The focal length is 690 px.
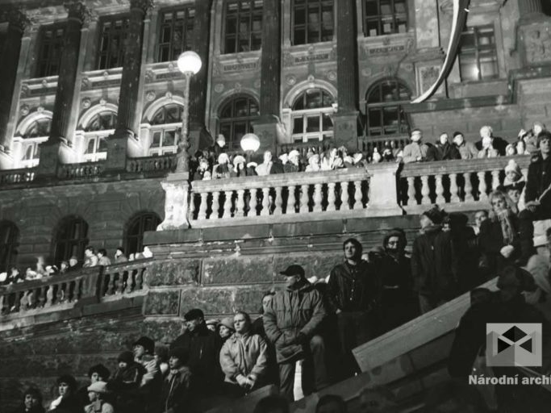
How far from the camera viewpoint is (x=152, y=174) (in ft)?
88.0

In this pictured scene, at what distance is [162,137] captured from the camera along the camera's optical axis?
29085mm

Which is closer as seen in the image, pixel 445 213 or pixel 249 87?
pixel 445 213

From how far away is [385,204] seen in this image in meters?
11.6

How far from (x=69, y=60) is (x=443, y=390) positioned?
2756 cm

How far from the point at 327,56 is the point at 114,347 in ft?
59.1

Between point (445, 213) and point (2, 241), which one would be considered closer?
point (445, 213)

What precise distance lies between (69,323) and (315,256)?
6088 mm

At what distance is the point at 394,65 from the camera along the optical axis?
27.4 m

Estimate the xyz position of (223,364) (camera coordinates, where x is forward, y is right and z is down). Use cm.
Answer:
(831, -63, 190)

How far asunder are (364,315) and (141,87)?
77.4 feet

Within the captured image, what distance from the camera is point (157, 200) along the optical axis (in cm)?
2668

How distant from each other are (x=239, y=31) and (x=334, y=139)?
26.0 ft

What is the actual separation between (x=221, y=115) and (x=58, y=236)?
27.2ft

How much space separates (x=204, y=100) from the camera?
2863cm

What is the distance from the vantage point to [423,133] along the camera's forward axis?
20.7 metres

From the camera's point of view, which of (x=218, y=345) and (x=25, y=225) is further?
(x=25, y=225)

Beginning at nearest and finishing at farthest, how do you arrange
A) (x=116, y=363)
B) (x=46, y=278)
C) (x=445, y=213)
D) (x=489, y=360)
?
(x=489, y=360) → (x=445, y=213) → (x=116, y=363) → (x=46, y=278)

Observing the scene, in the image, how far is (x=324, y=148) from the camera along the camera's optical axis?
25.3 metres

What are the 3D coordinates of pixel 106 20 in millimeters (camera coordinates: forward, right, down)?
(31834, -7809, -8612)

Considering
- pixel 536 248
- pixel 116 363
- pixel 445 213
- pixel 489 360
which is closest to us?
pixel 489 360

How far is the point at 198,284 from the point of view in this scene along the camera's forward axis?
12.0m

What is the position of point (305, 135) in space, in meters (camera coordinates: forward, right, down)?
(27.65, 1.20, -2.87)
